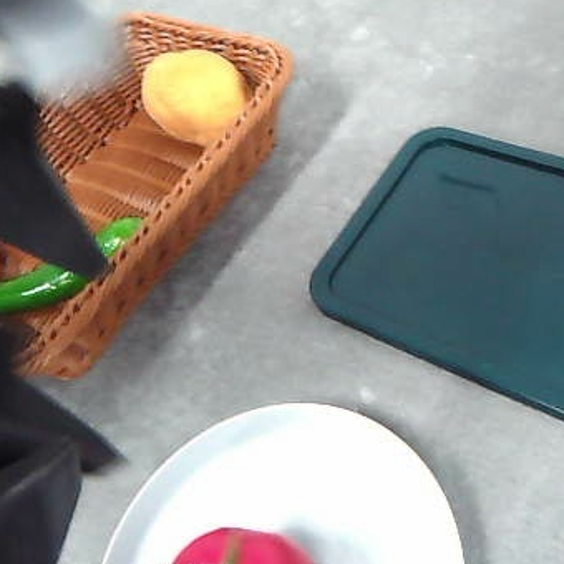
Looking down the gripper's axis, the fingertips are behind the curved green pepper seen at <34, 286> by 34 centimetres.
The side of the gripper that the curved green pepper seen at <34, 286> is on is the left.
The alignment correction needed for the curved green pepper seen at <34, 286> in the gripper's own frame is 20 centimetres to the left and 10 centimetres down.
